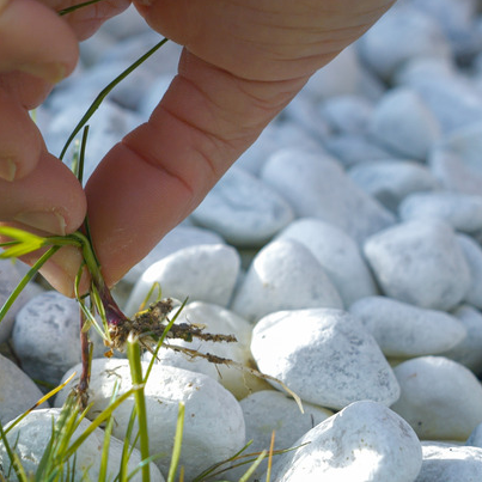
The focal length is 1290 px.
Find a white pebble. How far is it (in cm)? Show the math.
Position in the image: (323, 358)
Endpoints: (254, 329), (398, 388)
Size in pixels = √((398 - 254)² + (388 - 329)²) = 156 px
True size ≈ 3.4 cm
Distance from the camera = focal length × true size / size in pixels = 1290 × 3.4 / 156 = 28.1 cm
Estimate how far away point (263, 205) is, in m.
0.381
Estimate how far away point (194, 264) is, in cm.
32.0
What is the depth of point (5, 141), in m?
0.227
